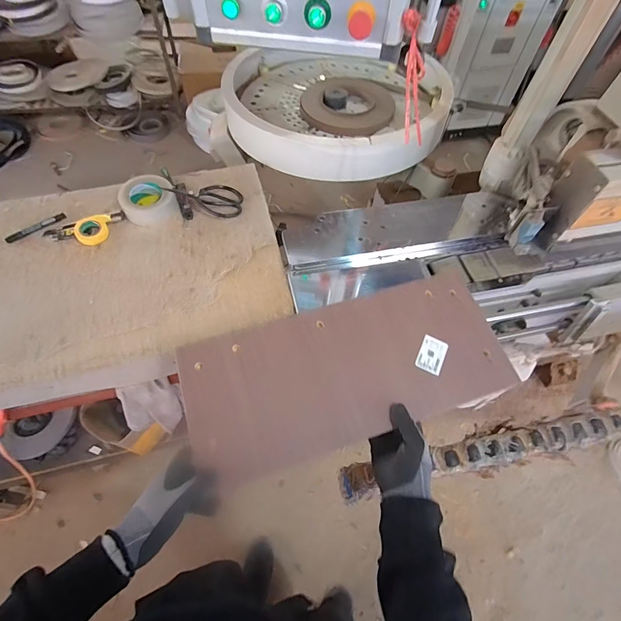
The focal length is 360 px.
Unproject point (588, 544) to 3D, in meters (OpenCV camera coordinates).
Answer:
(1.089, 0.916, 1.418)

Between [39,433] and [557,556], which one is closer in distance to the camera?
[39,433]

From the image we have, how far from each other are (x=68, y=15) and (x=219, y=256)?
2.316 metres

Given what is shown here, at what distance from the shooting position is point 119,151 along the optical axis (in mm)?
2330

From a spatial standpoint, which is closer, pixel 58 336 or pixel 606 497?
pixel 58 336

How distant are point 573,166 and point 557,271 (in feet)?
0.878

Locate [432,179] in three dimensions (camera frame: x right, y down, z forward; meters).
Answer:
(0.345, -0.370, 1.021)

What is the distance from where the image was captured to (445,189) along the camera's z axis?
3.400ft

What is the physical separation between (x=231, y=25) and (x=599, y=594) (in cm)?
211.9

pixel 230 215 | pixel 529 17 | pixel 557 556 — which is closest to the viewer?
pixel 230 215

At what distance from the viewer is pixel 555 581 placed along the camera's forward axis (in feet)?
4.465

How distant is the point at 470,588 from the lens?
49.31 inches

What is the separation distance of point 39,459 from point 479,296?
1.375 meters

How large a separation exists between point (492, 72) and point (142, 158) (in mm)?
2175

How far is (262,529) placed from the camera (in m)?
1.408

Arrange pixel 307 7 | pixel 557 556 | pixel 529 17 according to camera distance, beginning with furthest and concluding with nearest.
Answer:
1. pixel 529 17
2. pixel 557 556
3. pixel 307 7

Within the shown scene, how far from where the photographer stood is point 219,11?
0.620 m

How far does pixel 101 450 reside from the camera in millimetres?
1195

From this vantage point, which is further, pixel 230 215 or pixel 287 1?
pixel 230 215

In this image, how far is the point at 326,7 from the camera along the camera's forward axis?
0.594 meters

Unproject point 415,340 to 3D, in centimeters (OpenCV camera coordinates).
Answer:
(18.5, 5.3, 63.6)

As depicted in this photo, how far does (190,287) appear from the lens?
29.91 inches

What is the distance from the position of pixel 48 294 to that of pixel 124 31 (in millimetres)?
2260
